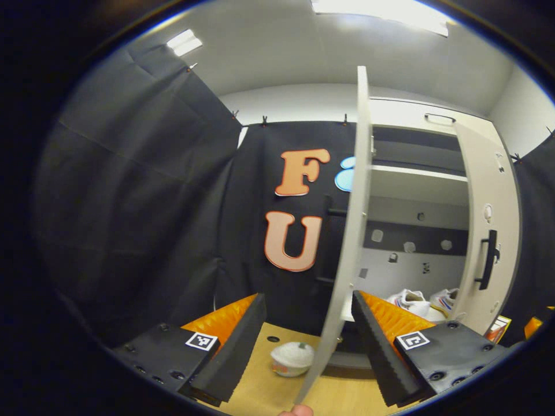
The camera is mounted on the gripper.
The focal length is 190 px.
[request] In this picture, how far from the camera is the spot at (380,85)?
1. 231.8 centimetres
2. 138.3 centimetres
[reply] 2. 138.3 centimetres
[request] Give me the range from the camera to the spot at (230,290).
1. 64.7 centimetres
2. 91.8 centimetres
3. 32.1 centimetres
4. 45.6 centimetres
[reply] 2. 91.8 centimetres
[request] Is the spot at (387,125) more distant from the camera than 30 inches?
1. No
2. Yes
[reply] 1. No
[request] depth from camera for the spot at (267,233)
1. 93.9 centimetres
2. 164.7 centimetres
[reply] 1. 93.9 centimetres
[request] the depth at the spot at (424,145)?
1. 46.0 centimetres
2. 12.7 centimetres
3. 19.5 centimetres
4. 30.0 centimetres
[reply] 1. 46.0 centimetres
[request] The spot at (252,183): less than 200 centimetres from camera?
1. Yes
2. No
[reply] 1. Yes
